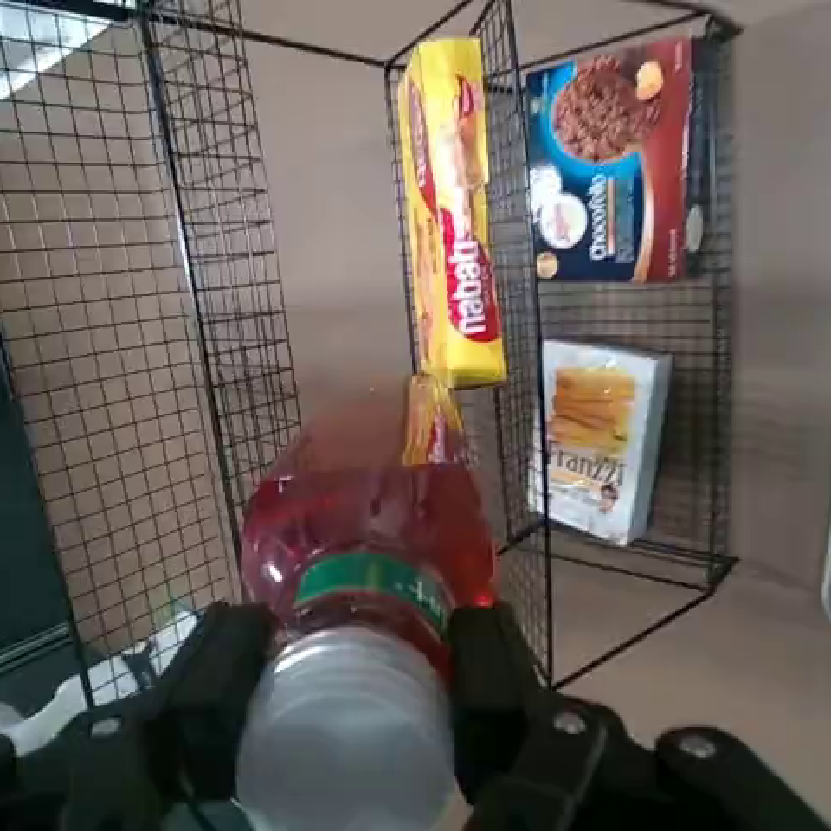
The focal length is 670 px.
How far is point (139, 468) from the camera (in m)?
1.227
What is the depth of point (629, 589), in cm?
61.7
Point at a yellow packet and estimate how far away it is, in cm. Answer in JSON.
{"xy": [454, 217], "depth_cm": 38.5}
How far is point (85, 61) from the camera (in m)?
1.024
